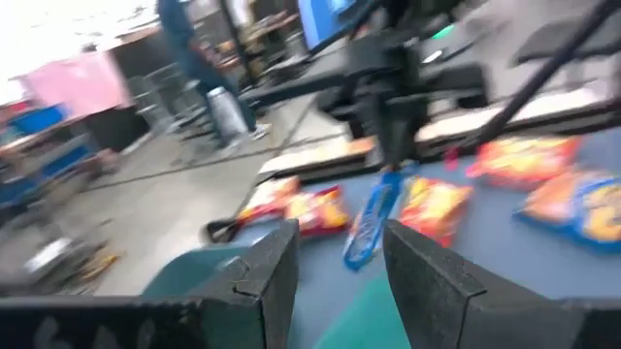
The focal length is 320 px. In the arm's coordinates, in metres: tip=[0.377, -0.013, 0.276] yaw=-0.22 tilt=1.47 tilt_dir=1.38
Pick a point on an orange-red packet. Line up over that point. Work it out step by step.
Orange-red packet: at (437, 200)
Going straight down, the gripper lands: below the picture
Error right in the picture ≈ 0.116 m
Error up in the picture ≈ 0.325 m
Picture right, in the arm's axes = (cos(yaw), sin(yaw)) = (cos(-0.22), sin(-0.22)) = (0.976, -0.218)
Picture up, in the arm's axes = (-sin(yaw), cos(yaw)) = (0.218, 0.976)
Move = error right * picture right + error up * picture up = 0.116 * (0.976, -0.218) + 0.325 * (0.218, 0.976) = (0.184, 0.292) m
Goal = tip + move = (0.377, -0.013) + (0.184, 0.292) = (0.561, 0.279) m
Distance to move = sqrt(0.184^2 + 0.292^2) = 0.345 m
Lined up already (within 0.02 m)? 0.345 >= 0.02, so no
